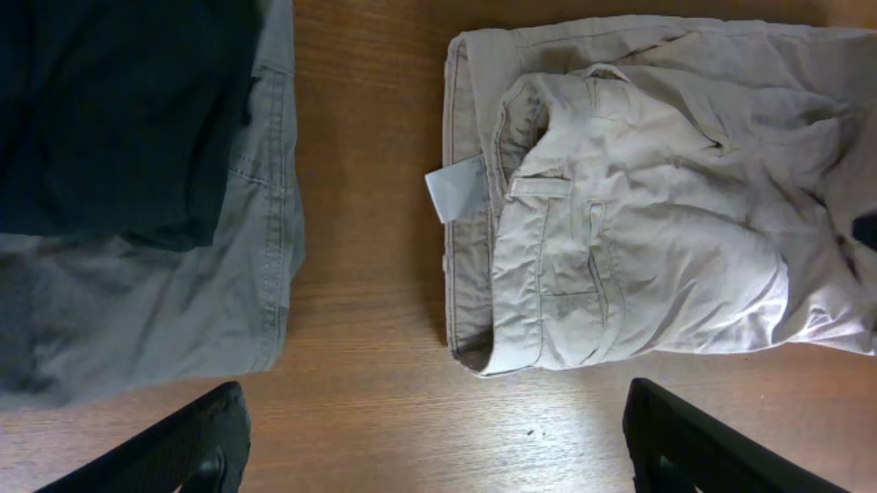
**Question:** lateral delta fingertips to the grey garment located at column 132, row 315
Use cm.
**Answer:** 15.3 cm left

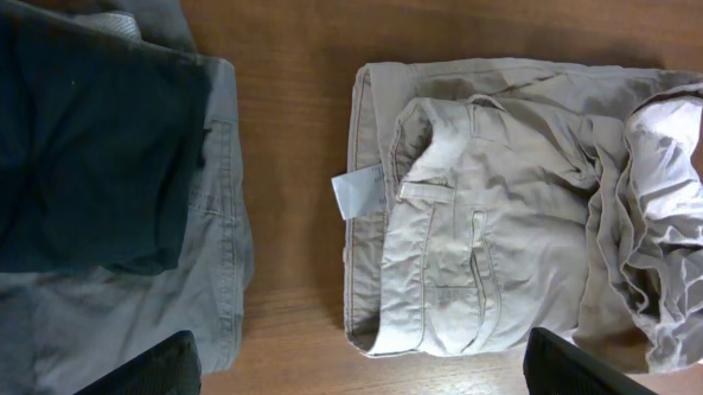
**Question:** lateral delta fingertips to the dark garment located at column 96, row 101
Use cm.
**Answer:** 14.5 cm left

